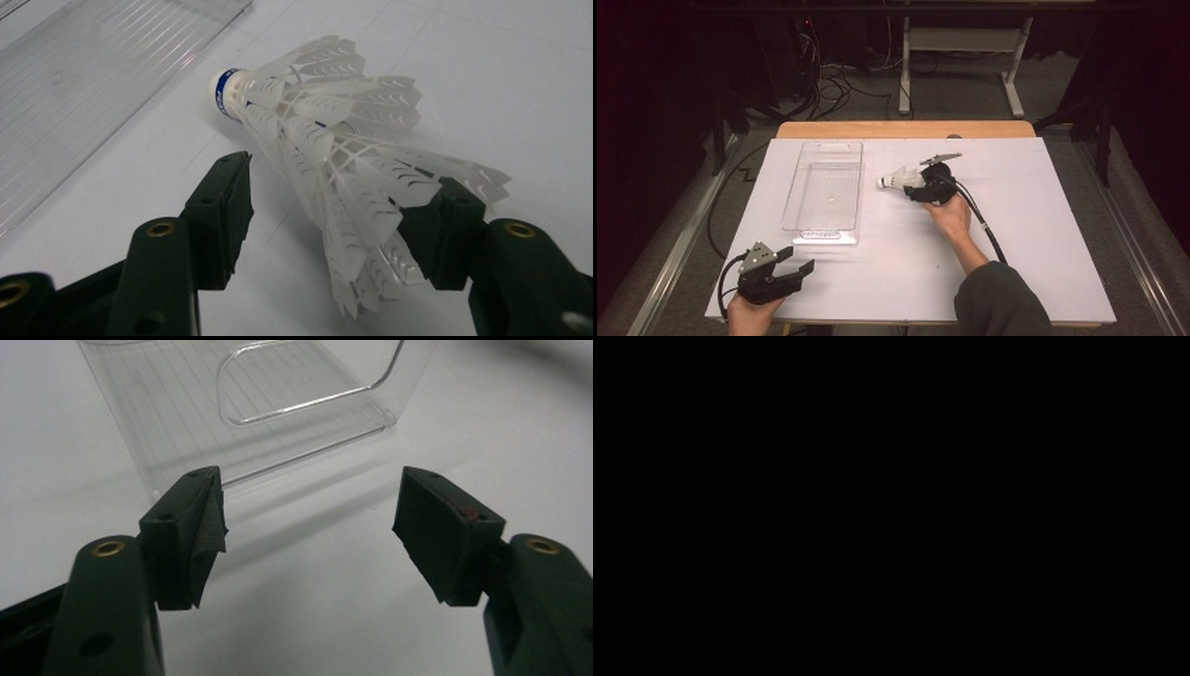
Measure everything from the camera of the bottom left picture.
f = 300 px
* **farther object (the surface at x=377, y=433 | the surface at x=151, y=575):** The surface at x=377, y=433
* **closer to viewer the surface at x=87, y=492 vs the surface at x=197, y=365:** The surface at x=87, y=492
* **distance between the surface at x=339, y=546 and the surface at x=197, y=365:** 15.6 centimeters
* **the surface at x=87, y=492 to the surface at x=9, y=438 straight line:** 5.5 centimeters
* **front-most of the surface at x=438, y=371, the surface at x=339, y=546:** The surface at x=339, y=546
* **the surface at x=9, y=438 depth value:** 15.2 centimeters
